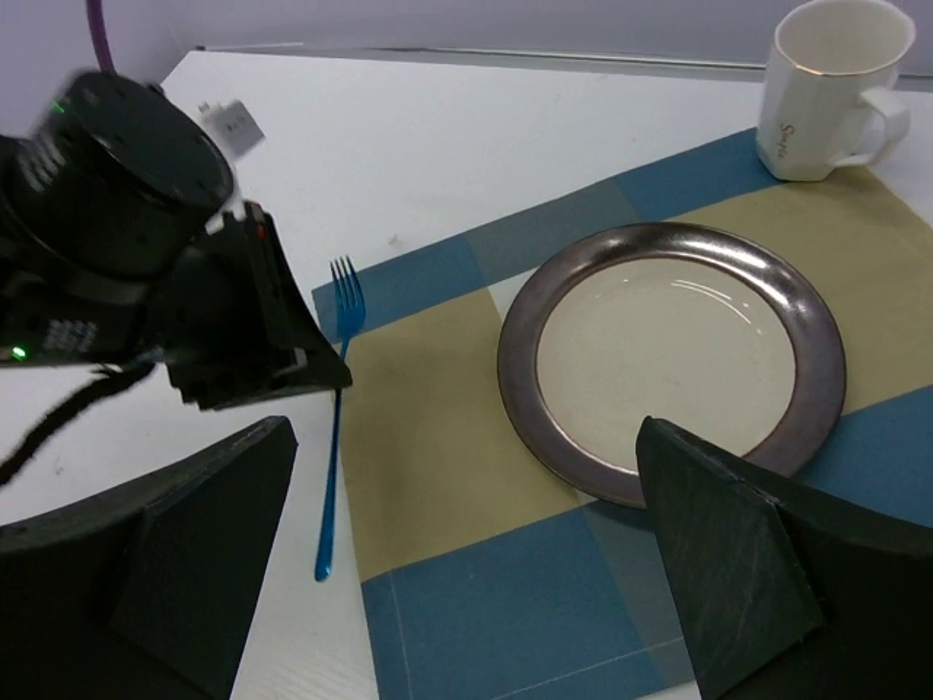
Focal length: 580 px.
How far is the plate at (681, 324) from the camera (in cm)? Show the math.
True size ≈ 22.3 cm
Edge pixels: (501, 395), (835, 323)
Apparent size = √((835 − 501)² + (395 − 323)²) = 342 px
Distance from the camera = focal length × true size ÷ apparent size = 580 × 22.3 ÷ 342 = 37.8 cm
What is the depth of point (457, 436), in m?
0.42
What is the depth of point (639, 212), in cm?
48.2
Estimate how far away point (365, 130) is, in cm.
63.4
